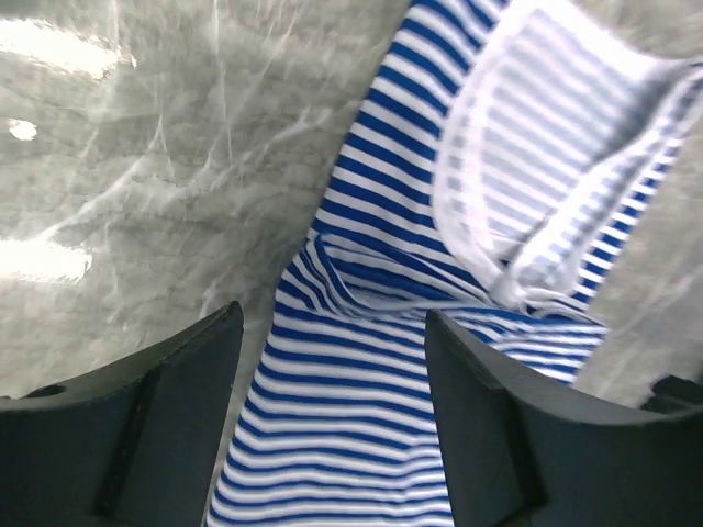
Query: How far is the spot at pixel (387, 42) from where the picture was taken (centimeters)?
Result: That's 17.6 cm.
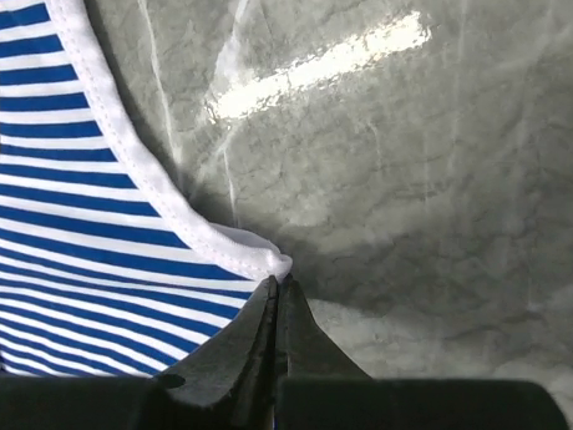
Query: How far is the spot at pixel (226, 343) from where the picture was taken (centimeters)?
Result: That's 9.3 cm.
